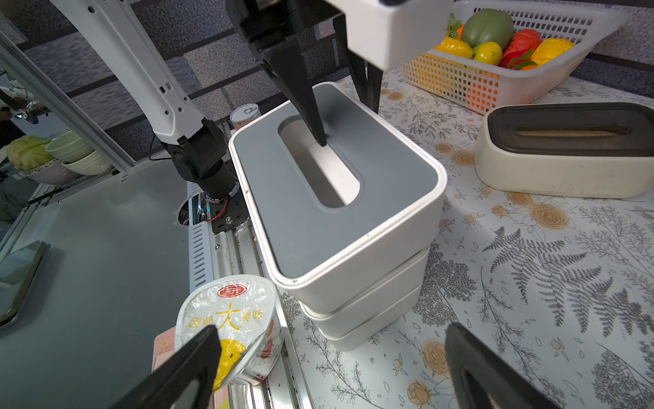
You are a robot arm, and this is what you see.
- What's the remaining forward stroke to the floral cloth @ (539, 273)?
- That'd be 15.0 centimetres.
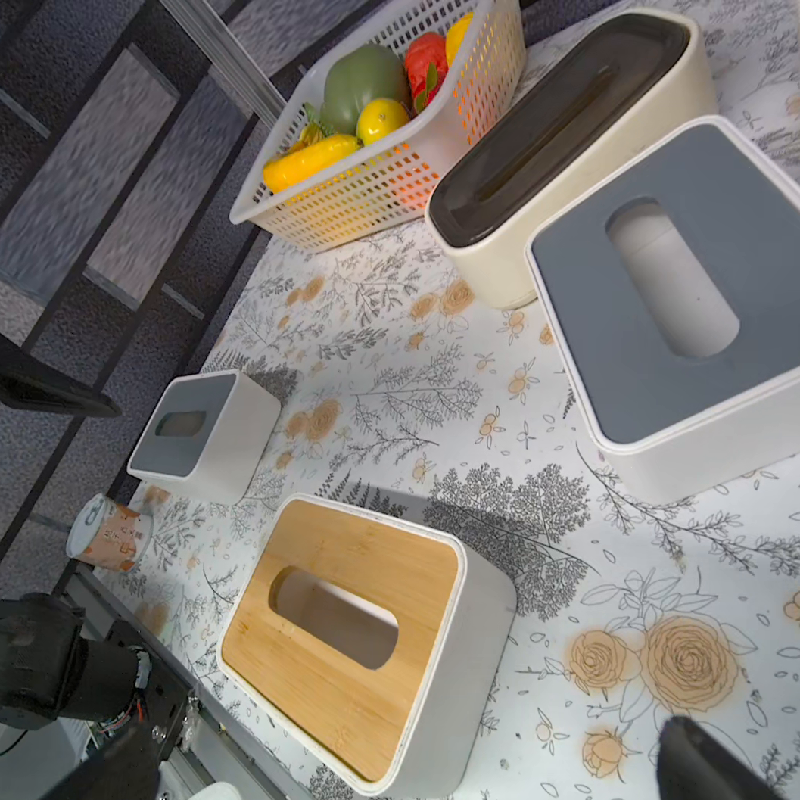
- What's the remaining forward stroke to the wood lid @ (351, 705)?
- That'd be 11.9 centimetres.
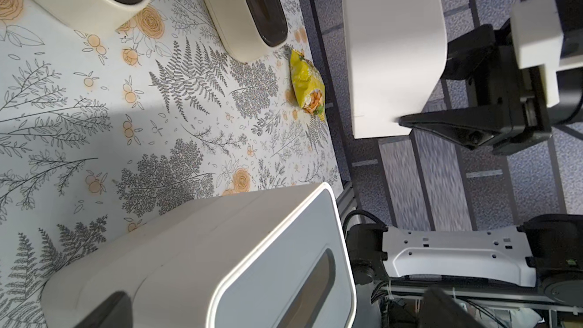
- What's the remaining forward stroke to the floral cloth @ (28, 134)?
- That'd be 15.0 centimetres.
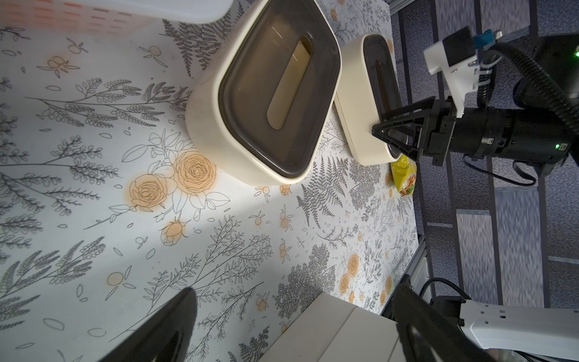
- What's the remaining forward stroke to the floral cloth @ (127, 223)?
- That'd be 6.6 centimetres.
